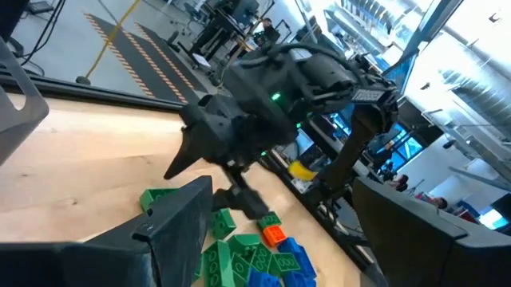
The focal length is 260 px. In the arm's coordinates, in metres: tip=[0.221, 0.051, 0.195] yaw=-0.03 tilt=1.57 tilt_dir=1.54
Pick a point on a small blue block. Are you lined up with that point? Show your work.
Small blue block: at (288, 247)
Going straight down, the gripper lands: below the picture
Gap right in the picture ≈ 0.229 m
Gap up in the picture ≈ 0.290 m
Picture right, in the arm's axes = (cos(yaw), sin(yaw)) = (cos(-0.03), sin(-0.03)) = (1.000, -0.030)
Picture up, in the arm's axes = (-sin(yaw), cos(yaw)) = (0.030, 1.000)
Move = gap right × picture right + gap up × picture up = 0.229 × (1.000, -0.030) + 0.290 × (0.030, 1.000) = (0.238, 0.283) m
Goal = tip + move = (0.221, 0.051) + (0.238, 0.283) = (0.459, 0.334) m
Distance to move = √(0.238² + 0.283²) = 0.370 m
Lined up (within 0.02 m)? 0.370 ≥ 0.02, so no
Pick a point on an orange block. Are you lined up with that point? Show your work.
Orange block: at (275, 236)
Going straight down, the gripper lands: below the picture
Gap right in the picture ≈ 0.197 m
Gap up in the picture ≈ 0.295 m
Picture right, in the arm's axes = (cos(yaw), sin(yaw)) = (cos(-0.03), sin(-0.03)) = (1.000, -0.030)
Picture up, in the arm's axes = (-sin(yaw), cos(yaw)) = (0.030, 1.000)
Move = gap right × picture right + gap up × picture up = 0.197 × (1.000, -0.030) + 0.295 × (0.030, 1.000) = (0.206, 0.289) m
Goal = tip + move = (0.221, 0.051) + (0.206, 0.289) = (0.427, 0.340) m
Distance to move = √(0.206² + 0.289²) = 0.355 m
Lined up (within 0.02 m)? 0.355 ≥ 0.02, so no
